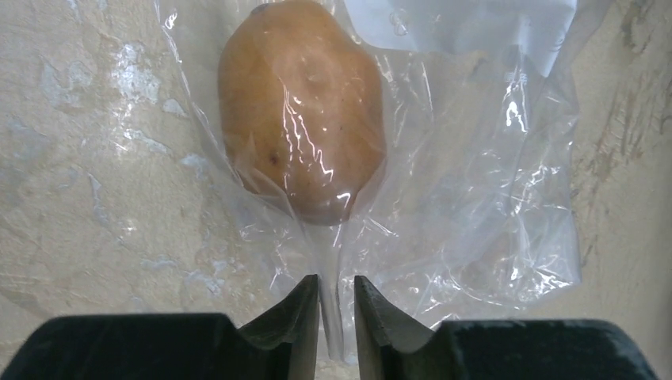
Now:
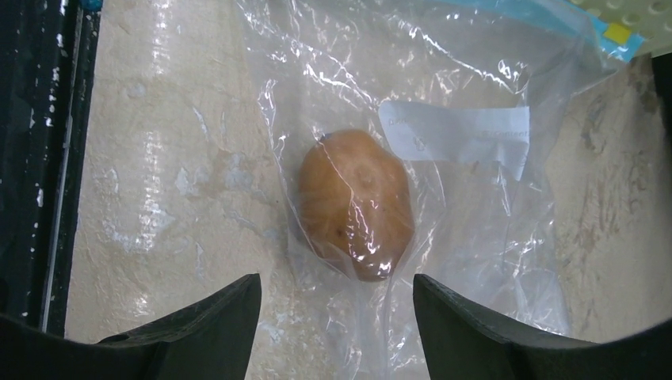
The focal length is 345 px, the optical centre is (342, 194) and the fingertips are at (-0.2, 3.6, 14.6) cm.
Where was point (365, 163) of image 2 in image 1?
[313, 52]
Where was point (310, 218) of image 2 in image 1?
[230, 137]
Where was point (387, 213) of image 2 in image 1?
[347, 130]
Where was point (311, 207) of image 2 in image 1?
[233, 120]
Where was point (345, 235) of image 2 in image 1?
[282, 162]
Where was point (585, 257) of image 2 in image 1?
[596, 187]
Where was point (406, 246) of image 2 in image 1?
[370, 178]
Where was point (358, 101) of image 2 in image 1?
out of view
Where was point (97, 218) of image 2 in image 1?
out of view
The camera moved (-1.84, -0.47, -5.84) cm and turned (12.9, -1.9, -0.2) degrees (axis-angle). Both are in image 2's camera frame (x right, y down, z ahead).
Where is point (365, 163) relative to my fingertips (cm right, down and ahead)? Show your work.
Same point in image 1: (313, 52)
Lens distortion: small
Corrected for the turn = (313, 52) rotated by (-12.9, 1.9, 0.2) degrees = (326, 137)
Shift in x = 326 - 365 = -39 px
Pixels from centre = 326 - 342 = -16 px
Depth = (focal length × move right - pixels from centre × move ahead) / shift = (345 × (-1.84) - (-16) × (-5.84)) / (-39) = (-634.8 - 93.44) / (-39) = -728.24 / (-39) = 18.7 cm
Right of the camera = (x - centre x) × depth / focal length = (365 - 342) × 18.7 / 345 = 1.2 cm
Down from the camera = (y - centre y) × depth / focal length = (163 - 194) × 18.7 / 345 = -1.7 cm
From the fingertips = (right, down, depth) - fingertips = (1.2, -1.7, 18.7) - (-0.2, 3.6, 14.6) = (1.4, -5.3, 4.1) cm
Between the fingers? no
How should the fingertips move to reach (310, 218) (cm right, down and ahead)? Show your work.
Same point in image 1: (230, 137)
Lens distortion: small
Corrected for the turn = (230, 137) rotated by (-12.9, 1.9, 0.2) degrees = (244, 215)
Shift in x = 244 - 310 = -66 px
Pixels from centre = 244 - 342 = -98 px
Depth = (focal length × move right - pixels from centre × move ahead) / shift = (345 × (-1.84) - (-98) × (-5.84)) / (-66) = (-634.8 - 572.32) / (-66) = -1207.12 / (-66) = 18.3 cm
Right of the camera = (x - centre x) × depth / focal length = (310 - 342) × 18.3 / 345 = -1.7 cm
Down from the camera = (y - centre y) × depth / focal length = (218 - 194) × 18.3 / 345 = 1.3 cm
From the fingertips = (right, down, depth) - fingertips = (-1.7, 1.3, 18.3) - (-0.2, 3.6, 14.6) = (-1.5, -2.3, 3.7) cm
Between the fingers? no
